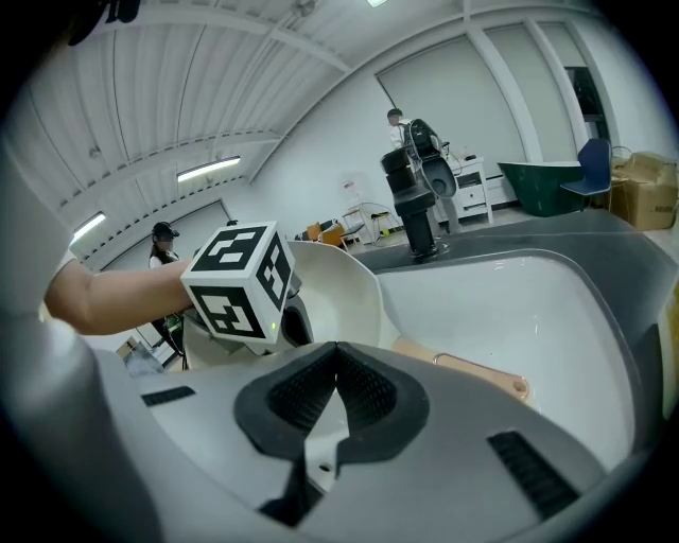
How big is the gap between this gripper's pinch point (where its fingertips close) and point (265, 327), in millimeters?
49

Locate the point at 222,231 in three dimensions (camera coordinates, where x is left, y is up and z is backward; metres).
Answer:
(0.110, 0.034, -0.131)

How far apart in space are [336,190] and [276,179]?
1.730m

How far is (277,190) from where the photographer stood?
3657 mm

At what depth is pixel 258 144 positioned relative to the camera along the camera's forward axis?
2823 mm

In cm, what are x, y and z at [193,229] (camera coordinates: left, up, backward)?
(347.6, 89.9, -300.7)

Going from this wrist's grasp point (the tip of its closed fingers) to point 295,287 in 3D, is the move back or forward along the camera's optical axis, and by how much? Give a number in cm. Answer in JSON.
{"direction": "forward", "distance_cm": 7.3}

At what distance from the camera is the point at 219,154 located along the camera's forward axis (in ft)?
7.606

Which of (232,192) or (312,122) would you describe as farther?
(232,192)

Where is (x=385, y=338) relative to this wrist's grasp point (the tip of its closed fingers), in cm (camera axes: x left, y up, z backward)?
(-6.6, -3.7, -8.0)

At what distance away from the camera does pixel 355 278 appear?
1.002 feet

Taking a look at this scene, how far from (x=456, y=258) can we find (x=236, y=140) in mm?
3613

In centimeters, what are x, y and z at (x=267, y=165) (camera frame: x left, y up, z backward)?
(177.1, 253.2, -342.5)

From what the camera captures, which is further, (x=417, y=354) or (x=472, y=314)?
(x=472, y=314)

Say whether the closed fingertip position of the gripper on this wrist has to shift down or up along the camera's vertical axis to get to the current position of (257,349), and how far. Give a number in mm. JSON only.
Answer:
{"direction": "down", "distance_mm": 31}

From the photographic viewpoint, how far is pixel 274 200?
3.886 metres

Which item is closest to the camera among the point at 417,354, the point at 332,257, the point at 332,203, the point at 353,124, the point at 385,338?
the point at 417,354

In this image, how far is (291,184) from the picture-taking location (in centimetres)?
339.0

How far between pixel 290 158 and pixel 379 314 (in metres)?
3.917

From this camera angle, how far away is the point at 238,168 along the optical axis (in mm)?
3259

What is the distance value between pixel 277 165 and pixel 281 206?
1.003m

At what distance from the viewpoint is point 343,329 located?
267 mm

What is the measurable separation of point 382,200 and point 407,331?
2778mm

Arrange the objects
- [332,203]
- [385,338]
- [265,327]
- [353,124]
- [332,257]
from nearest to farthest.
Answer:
[265,327] < [385,338] < [332,257] < [353,124] < [332,203]

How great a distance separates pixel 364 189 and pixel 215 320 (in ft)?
9.851

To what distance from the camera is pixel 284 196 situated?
3660mm

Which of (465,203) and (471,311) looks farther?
(465,203)
